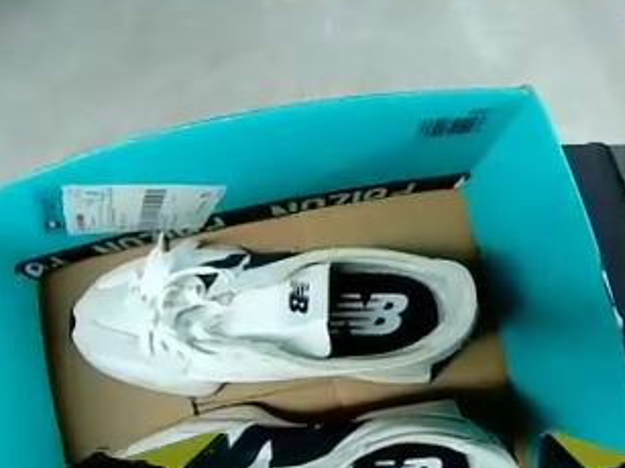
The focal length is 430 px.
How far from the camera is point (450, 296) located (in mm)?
223

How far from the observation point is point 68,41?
4.807 feet

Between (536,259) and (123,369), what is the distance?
0.285 m

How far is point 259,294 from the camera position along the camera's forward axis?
9.41 inches

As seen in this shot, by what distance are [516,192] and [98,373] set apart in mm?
350

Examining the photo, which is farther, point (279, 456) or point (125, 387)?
point (125, 387)

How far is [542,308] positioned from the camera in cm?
24.2

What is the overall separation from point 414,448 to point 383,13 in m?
1.524

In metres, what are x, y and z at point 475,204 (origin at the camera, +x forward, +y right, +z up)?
(0.327, 0.130, 0.026)

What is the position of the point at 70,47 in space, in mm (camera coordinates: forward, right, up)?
(1451, -1029, 784)

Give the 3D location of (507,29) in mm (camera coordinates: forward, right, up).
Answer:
(1402, 712, 821)

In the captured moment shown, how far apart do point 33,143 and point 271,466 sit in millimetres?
1569

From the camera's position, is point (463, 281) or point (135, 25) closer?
point (463, 281)

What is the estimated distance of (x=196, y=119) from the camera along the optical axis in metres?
1.293

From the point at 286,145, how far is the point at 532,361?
0.221 meters

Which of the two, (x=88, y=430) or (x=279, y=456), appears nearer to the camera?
(x=279, y=456)

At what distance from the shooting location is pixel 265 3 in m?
1.451

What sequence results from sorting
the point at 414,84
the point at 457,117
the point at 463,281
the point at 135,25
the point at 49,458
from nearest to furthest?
the point at 463,281 < the point at 457,117 < the point at 49,458 < the point at 414,84 < the point at 135,25

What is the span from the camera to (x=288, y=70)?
1338 millimetres

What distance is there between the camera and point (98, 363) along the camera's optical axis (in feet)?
0.900

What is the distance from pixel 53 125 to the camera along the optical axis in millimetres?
1331

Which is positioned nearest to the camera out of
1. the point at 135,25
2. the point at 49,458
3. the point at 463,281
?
the point at 463,281

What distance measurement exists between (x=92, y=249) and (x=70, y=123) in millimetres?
1288
